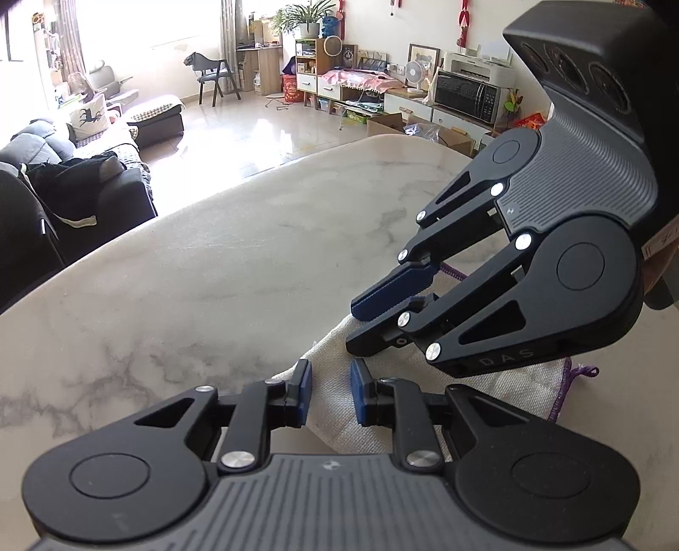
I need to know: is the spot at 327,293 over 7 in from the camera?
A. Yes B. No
A.
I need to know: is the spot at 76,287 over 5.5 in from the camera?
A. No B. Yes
B.
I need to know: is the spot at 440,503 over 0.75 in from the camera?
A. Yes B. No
A.
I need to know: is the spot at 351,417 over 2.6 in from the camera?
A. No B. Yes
B.
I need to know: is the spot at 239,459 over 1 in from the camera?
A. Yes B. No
A.
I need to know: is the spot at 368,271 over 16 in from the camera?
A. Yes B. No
B.
